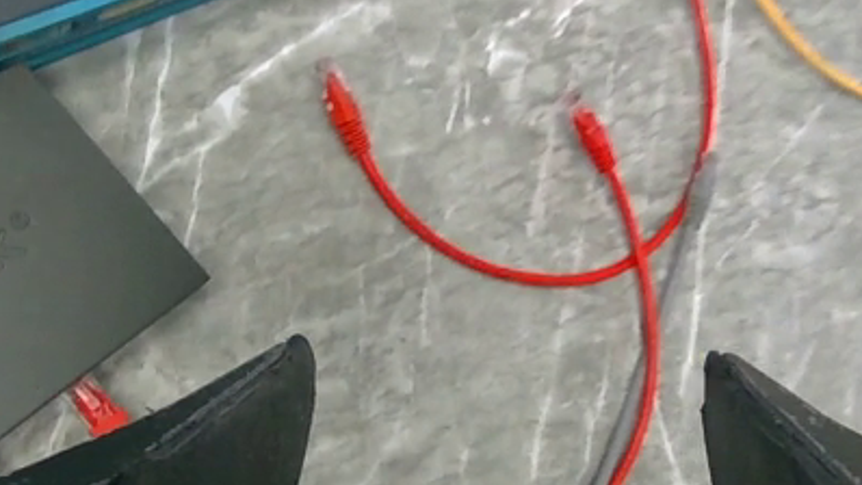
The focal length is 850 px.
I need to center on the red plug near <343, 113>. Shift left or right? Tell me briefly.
The red plug near <343, 113> lies to the gripper's left.
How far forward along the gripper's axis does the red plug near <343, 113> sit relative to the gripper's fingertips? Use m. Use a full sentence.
In the pointing direction, the distance still to close between the jaws and the red plug near <343, 113> is 0.200 meters.
